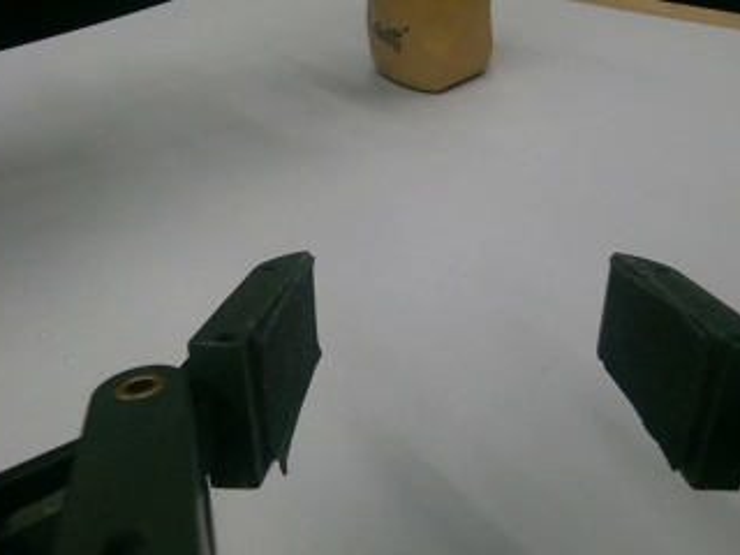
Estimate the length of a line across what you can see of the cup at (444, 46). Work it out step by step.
Actual span: about 7.7 cm
Opposite edges: (371, 46), (491, 46)
Span in the image = 491 - 371 = 120 px
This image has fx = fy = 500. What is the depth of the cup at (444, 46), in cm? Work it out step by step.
Depth = focal length * actual span / span in the image = 500 * 7.7 / 120 = 32.1 cm
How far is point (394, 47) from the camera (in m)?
0.307
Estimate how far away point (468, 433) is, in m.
0.152
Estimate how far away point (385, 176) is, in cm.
25.5
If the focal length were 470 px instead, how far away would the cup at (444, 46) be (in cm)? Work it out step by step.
Depth = focal length * actual span / span in the image = 470 * 7.7 / 120 = 30.2 cm
